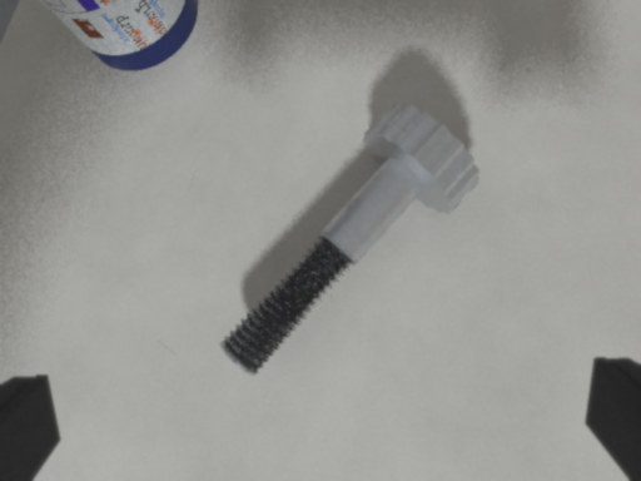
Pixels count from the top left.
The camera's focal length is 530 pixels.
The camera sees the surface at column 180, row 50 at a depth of 286 mm.
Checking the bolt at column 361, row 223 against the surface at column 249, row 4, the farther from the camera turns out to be the surface at column 249, row 4.
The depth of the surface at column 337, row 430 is 222 mm.
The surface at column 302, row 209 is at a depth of 250 mm.
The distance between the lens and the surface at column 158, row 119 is 278 mm.
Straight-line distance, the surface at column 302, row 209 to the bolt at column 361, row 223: 49 mm.
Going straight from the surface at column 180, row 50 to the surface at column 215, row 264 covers 121 mm.
